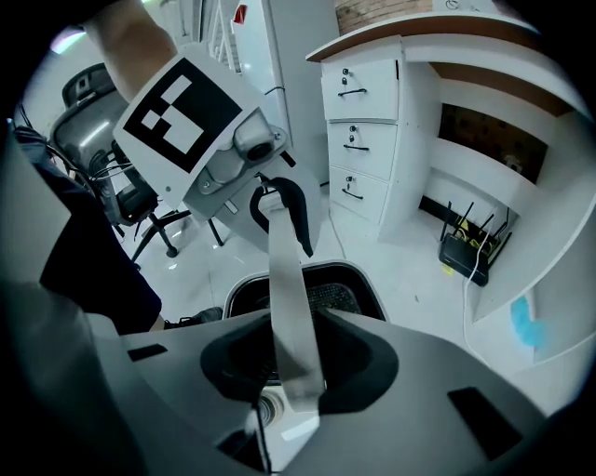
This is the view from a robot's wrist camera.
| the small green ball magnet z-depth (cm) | not in frame |
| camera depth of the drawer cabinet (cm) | 40 |
